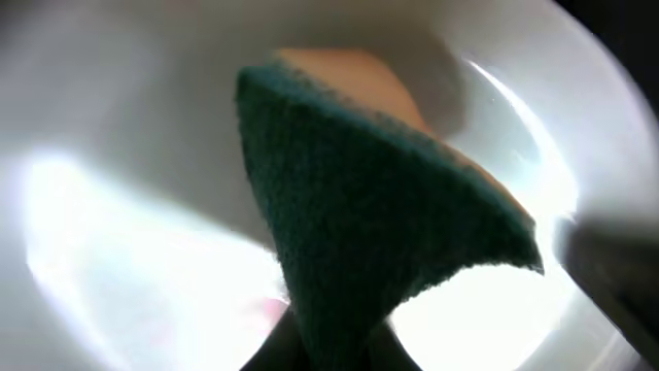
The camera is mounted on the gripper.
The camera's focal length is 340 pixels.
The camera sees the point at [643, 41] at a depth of 3.2 in.
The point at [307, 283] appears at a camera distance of 2.7 in.
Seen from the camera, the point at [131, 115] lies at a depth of 3.4 in.
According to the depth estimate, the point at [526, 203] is 3.9 in from the camera.
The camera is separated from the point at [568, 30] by 3.2 in.
